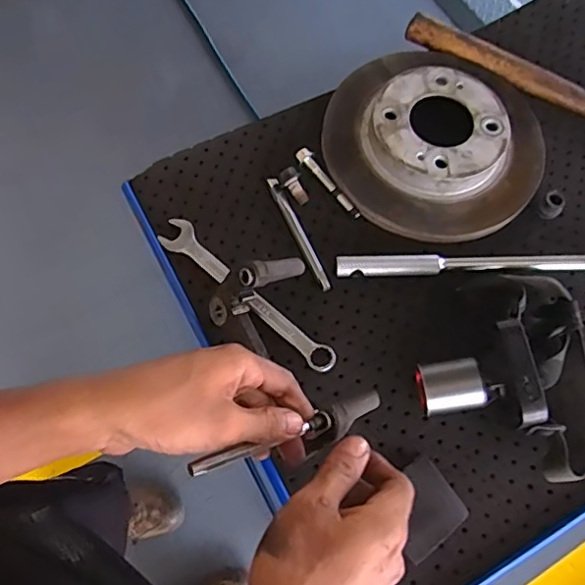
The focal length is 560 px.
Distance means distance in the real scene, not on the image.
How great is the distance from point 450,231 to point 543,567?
118.2 centimetres

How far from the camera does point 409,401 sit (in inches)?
19.39

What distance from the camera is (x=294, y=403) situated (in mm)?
415

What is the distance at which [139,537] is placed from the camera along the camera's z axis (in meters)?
1.28

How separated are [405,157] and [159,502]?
42.15 inches

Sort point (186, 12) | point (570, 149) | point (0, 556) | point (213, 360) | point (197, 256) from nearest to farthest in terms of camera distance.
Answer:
point (213, 360), point (0, 556), point (197, 256), point (570, 149), point (186, 12)

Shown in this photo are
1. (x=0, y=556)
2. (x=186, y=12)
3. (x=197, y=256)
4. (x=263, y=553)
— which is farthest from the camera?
(x=186, y=12)

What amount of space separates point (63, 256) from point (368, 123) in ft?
6.27

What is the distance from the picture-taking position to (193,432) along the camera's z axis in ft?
1.12

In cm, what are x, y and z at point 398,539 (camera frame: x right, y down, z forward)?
(6.2, 14.6, 33.3)

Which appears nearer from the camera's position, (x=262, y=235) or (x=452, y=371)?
(x=452, y=371)

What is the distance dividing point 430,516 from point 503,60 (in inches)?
19.32

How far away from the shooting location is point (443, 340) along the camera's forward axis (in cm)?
50.4

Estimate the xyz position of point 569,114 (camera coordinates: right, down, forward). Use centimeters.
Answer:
(30.9, -19.8, 62.7)

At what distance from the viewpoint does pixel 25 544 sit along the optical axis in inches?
17.26

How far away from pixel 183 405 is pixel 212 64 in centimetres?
177.2

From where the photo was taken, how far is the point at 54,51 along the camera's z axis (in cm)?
198.8

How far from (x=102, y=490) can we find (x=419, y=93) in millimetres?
640

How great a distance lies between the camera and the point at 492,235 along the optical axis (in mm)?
563

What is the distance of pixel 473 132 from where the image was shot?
21.98 inches

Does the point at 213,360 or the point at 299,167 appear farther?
the point at 299,167

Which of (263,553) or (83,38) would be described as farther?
(83,38)

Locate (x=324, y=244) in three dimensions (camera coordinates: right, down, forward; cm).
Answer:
(3.1, -4.7, 55.3)
